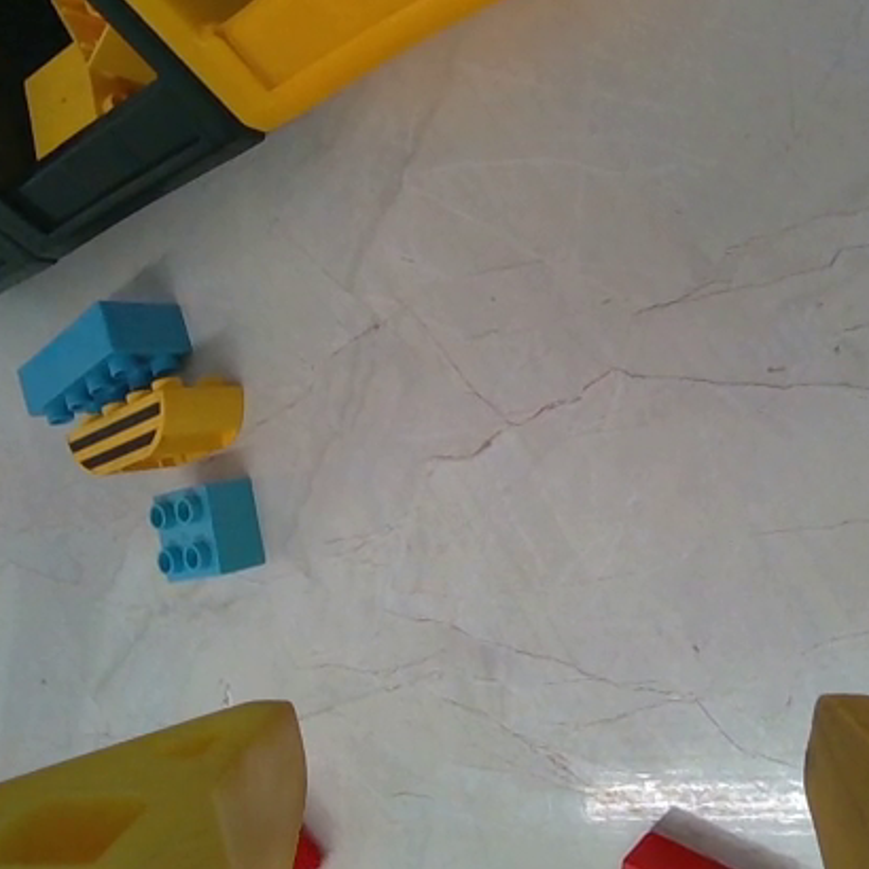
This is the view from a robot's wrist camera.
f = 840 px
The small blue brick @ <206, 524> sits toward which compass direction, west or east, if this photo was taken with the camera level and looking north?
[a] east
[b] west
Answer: b
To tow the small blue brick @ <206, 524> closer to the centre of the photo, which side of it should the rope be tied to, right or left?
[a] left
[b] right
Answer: b
